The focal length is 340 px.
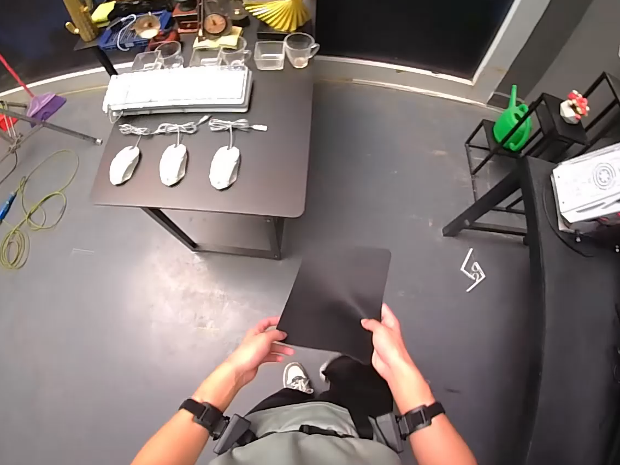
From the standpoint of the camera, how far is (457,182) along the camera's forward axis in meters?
1.651

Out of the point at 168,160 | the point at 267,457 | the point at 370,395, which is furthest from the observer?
the point at 168,160

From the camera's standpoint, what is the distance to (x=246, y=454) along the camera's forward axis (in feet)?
1.207

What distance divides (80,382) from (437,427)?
1.625m

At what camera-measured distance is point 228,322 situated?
4.714 feet

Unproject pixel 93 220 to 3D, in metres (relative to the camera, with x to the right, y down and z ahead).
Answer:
(-1.108, -0.078, 1.471)

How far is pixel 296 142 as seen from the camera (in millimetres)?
863

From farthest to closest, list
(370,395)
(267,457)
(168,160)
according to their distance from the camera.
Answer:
(168,160) → (370,395) → (267,457)

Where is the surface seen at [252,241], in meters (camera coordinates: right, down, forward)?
(-0.255, 0.038, 1.476)

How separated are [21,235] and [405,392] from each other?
2136 mm

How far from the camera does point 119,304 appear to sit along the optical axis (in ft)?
4.419

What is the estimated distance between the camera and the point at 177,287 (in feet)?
4.690

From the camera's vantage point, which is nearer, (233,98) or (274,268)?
(233,98)

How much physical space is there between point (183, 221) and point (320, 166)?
74.2 cm

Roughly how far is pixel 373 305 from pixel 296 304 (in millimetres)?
140

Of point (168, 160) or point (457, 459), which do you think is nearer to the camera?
point (457, 459)

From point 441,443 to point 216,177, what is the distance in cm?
73.2

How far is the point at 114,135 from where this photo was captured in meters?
0.821

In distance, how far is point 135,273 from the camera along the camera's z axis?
1.388 m

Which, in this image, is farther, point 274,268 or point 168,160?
point 274,268

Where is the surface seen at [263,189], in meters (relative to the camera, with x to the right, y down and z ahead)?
(-0.113, -0.107, 0.819)

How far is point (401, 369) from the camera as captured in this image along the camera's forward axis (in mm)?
469

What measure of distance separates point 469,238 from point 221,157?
129.6 centimetres
